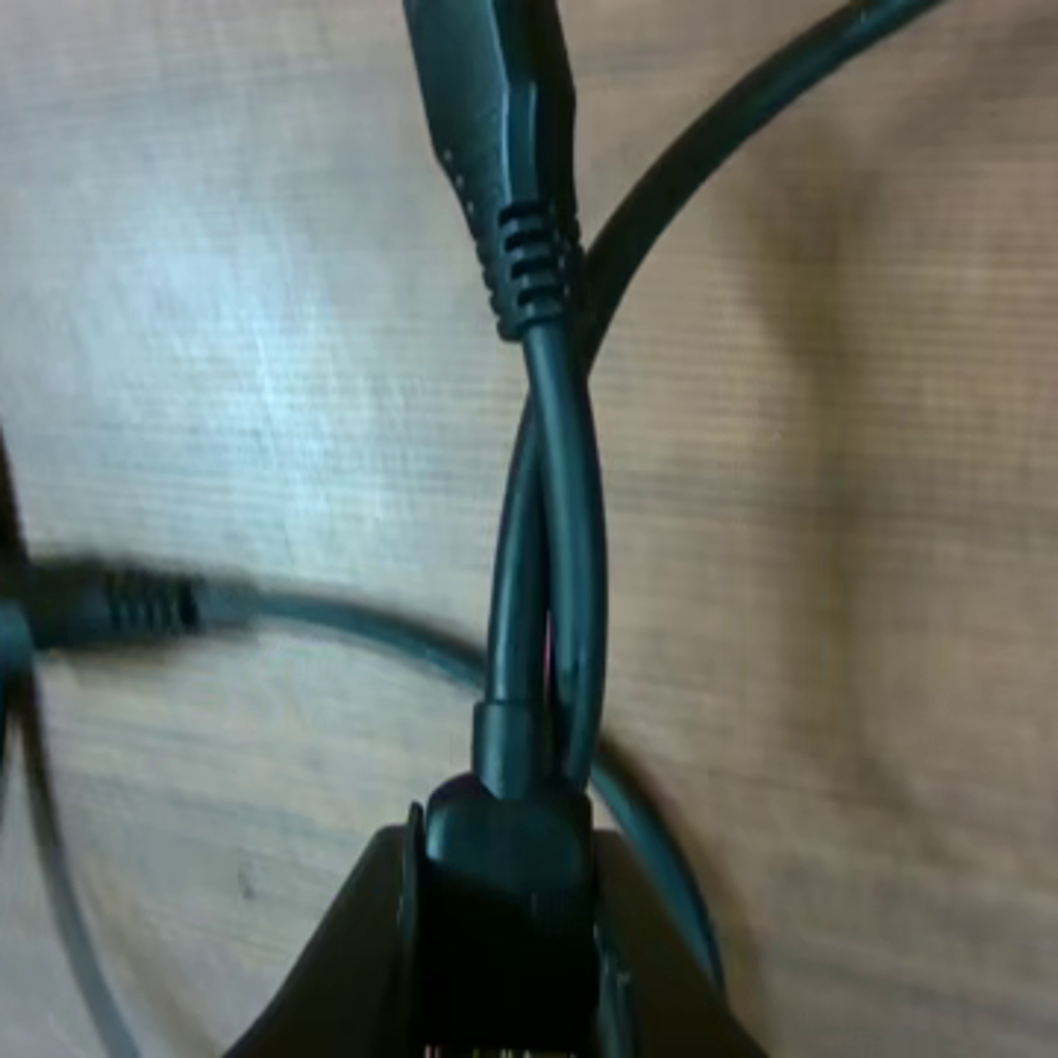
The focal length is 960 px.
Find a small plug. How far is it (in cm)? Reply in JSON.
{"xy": [66, 603], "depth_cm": 15.4}
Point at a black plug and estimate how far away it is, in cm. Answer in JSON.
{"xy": [530, 230], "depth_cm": 8.0}
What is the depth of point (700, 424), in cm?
12.9
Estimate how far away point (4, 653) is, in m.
0.159
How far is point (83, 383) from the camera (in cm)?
16.3
